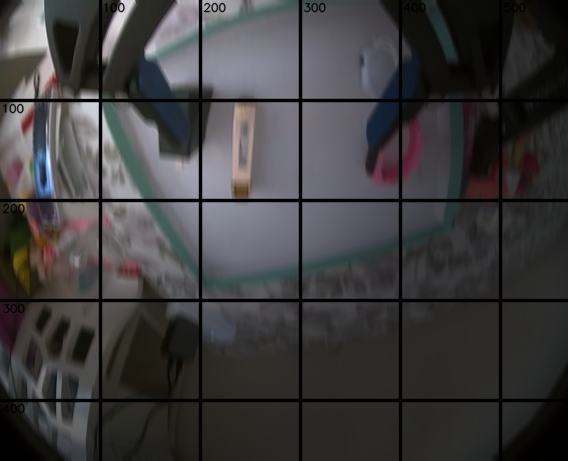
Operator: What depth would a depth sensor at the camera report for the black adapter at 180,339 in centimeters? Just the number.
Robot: 24.2
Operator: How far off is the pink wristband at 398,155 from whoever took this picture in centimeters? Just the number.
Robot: 17.9
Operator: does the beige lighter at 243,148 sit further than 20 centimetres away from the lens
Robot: no
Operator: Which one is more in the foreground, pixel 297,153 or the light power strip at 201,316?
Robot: pixel 297,153
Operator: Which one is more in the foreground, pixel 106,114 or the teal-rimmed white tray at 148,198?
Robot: pixel 106,114
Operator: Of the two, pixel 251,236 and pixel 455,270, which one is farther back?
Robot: pixel 455,270
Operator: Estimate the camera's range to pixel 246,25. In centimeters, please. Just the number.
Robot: 12.3
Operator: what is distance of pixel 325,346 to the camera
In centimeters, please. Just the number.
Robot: 40.3
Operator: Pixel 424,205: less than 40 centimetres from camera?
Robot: yes
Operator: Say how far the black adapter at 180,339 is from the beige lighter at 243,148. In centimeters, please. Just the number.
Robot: 26.5
